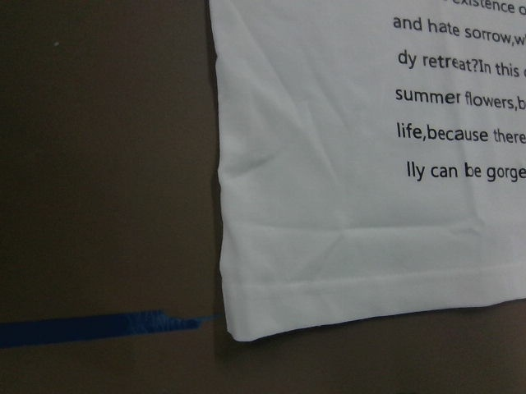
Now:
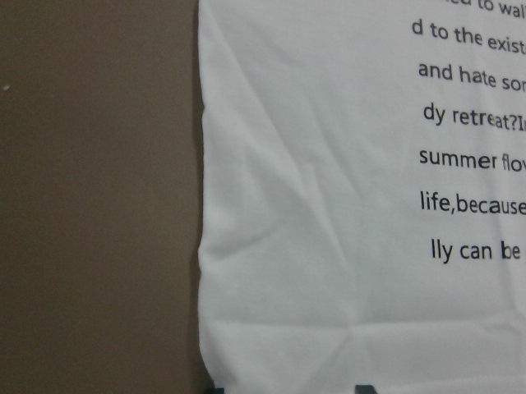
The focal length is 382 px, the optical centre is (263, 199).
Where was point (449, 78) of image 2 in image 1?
[419, 29]
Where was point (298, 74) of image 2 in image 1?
[292, 27]
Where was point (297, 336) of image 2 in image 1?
[299, 236]
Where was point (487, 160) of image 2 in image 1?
[452, 96]
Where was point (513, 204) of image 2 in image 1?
[475, 133]
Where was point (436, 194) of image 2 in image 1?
[410, 125]
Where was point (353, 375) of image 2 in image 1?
[344, 266]
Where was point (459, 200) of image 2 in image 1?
[430, 130]
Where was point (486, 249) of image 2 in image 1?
[453, 169]
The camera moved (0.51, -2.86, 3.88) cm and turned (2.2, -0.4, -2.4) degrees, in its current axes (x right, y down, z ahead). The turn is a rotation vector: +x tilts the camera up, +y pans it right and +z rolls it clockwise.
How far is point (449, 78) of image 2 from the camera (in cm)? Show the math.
Same point in image 1: (419, 29)
Lens distortion: small
Without the rotation = (419, 29) rotated by (-2.2, 0.4, 2.4) degrees = (426, 52)
Parallax in y = 52 - 78 = -26 px
Pixels from centre = 52 - 199 = -147 px
Depth = (focal length × move down - pixels from centre × move ahead) / parallax = (382 × (-2.86) - (-147) × 3.88) / (-26) = (-1092.52 - (-570.36)) / (-26) = -522.16 / (-26) = 20.1 cm
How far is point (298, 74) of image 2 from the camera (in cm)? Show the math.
Same point in image 1: (292, 27)
Lens distortion: small
Without the rotation = (292, 27) rotated by (-2.2, 0.4, 2.4) degrees = (301, 46)
Parallax in y = 46 - 74 = -28 px
Pixels from centre = 46 - 199 = -153 px
Depth = (focal length × move down - pixels from centre × move ahead) / parallax = (382 × (-2.86) - (-153) × 3.88) / (-28) = (-1092.52 - (-593.64)) / (-28) = -498.88 / (-28) = 17.8 cm
